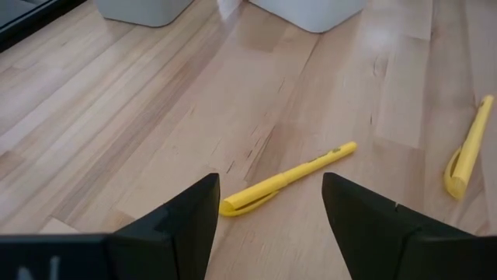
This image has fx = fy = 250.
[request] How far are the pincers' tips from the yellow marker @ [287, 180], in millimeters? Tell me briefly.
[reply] The separation between the fingertips and the yellow marker @ [287, 180] measures 107 millimetres.
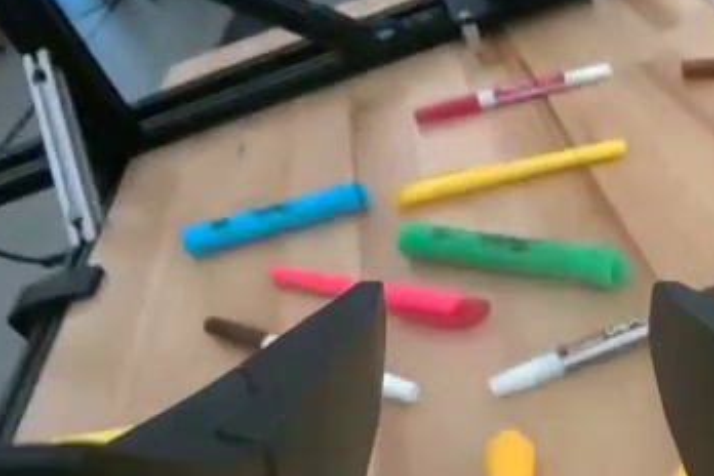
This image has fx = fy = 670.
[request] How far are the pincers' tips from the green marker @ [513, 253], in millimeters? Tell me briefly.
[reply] The separation between the fingertips and the green marker @ [513, 253] measures 210 millimetres.
